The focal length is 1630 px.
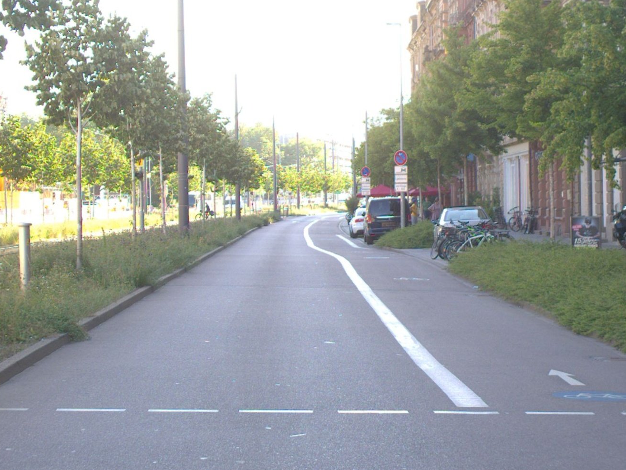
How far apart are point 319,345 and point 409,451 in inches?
324

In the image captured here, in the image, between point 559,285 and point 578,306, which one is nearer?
point 578,306

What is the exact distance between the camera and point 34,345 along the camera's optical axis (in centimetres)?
1715

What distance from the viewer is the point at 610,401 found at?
13.5 meters

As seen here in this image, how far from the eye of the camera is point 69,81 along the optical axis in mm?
28792

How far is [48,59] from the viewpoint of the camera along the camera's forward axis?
29.2 meters

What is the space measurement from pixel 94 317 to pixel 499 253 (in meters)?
18.3

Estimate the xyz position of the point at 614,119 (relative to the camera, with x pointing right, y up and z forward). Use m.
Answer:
(5.43, 2.07, 29.39)

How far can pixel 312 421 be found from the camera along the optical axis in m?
11.9

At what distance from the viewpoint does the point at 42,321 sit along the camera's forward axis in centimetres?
1810

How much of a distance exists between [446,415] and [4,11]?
29.8ft

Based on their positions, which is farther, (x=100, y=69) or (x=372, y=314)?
(x=100, y=69)

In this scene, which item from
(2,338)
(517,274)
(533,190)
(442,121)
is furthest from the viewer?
(533,190)

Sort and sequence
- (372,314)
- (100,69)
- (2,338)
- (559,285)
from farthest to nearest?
(100,69) > (559,285) > (372,314) > (2,338)

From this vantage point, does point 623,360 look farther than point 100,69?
No

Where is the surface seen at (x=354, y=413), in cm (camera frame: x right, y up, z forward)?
(32, -135, 1241)

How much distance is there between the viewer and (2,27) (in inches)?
740

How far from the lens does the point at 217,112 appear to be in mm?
59226

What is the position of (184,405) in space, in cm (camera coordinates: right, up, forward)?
(-100, -133, 1277)

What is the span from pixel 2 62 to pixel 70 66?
9.57 meters

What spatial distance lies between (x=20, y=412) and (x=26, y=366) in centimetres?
252

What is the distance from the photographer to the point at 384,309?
25.8m

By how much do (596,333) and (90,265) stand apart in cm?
1136
